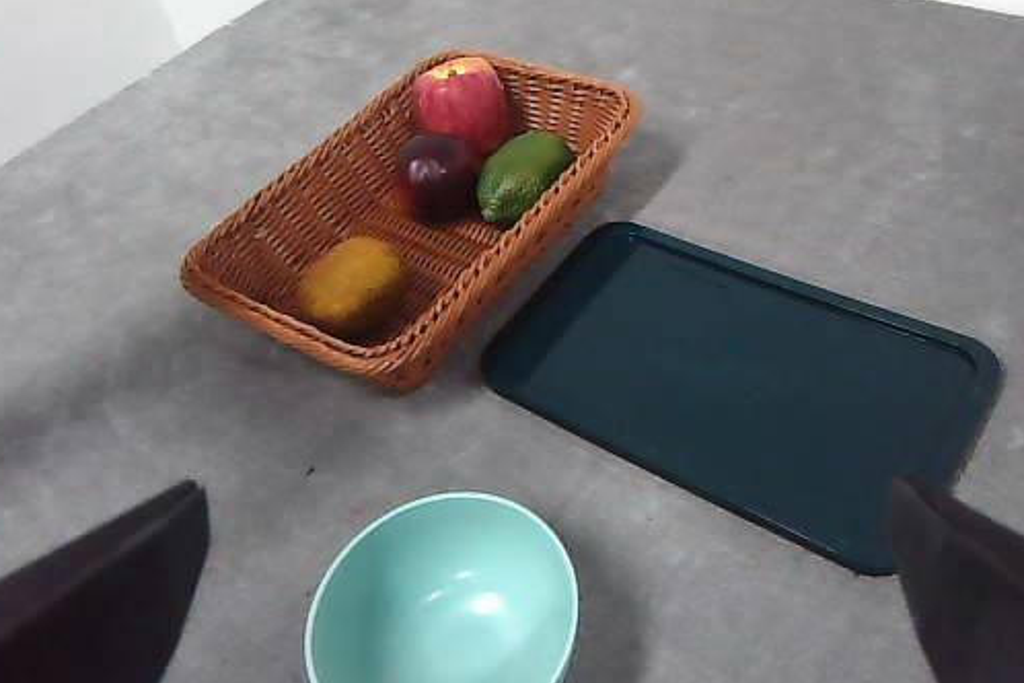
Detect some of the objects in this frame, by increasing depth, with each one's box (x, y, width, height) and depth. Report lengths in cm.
1. dark green tray: [483, 222, 518, 352]; 51.6 cm
2. orange yellow fruit: [296, 237, 113, 100]; 55.3 cm
3. green avocado: [477, 130, 97, 98]; 60.7 cm
4. brown wicker basket: [181, 49, 461, 342]; 61.7 cm
5. red apple: [397, 132, 84, 90]; 62.0 cm
6. red apple: [411, 56, 101, 102]; 65.3 cm

